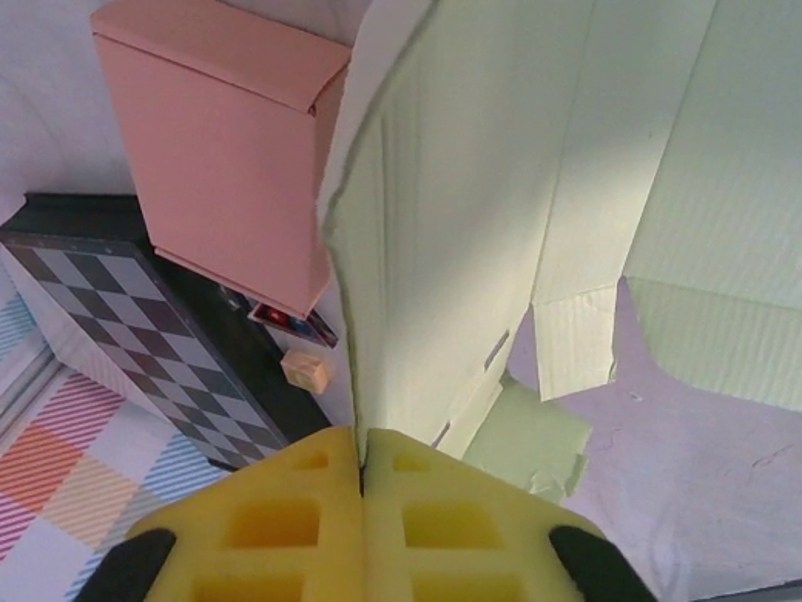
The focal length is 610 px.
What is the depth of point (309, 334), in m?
0.41
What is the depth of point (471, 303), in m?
0.17
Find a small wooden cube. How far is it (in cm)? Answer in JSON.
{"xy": [307, 368], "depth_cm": 45.3}
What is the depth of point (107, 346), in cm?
53.1
